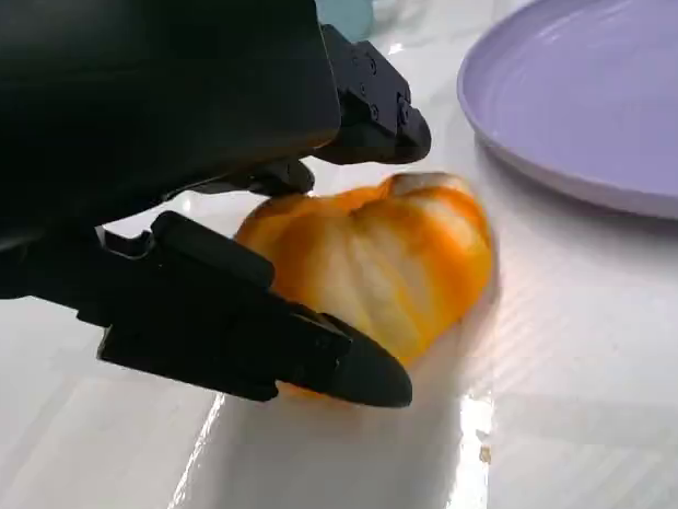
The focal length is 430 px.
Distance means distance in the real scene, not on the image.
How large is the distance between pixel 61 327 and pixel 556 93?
0.295 meters

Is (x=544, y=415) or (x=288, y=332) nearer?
(x=288, y=332)

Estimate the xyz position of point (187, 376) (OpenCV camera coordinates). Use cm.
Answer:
(-3.1, 2.5, 8.9)

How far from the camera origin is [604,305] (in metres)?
0.139

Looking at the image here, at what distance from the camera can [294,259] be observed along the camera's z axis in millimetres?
136

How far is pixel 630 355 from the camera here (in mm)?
126

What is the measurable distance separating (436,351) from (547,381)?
0.036 metres

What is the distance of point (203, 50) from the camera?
65 mm

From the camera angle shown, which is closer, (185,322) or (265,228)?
(185,322)

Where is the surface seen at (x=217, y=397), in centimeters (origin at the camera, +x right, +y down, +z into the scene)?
(-4.8, 5.7, 17.0)

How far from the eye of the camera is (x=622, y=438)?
0.370 feet

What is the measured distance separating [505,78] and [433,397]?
0.185 m

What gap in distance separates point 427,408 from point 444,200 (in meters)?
0.070

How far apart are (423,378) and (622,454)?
0.193 ft

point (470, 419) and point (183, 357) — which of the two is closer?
point (183, 357)

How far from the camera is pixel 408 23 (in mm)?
363

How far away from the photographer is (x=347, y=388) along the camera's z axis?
0.333ft

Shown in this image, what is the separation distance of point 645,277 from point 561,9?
0.183m

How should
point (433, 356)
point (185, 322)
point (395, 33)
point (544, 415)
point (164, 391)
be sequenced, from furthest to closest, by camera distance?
point (395, 33) → point (164, 391) → point (433, 356) → point (544, 415) → point (185, 322)

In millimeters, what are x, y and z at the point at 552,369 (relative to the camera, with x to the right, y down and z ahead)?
(66, 36, 132)

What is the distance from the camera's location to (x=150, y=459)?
0.530 feet

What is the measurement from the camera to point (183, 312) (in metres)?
0.086

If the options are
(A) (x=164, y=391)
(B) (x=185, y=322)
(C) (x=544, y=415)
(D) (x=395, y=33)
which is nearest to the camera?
(B) (x=185, y=322)
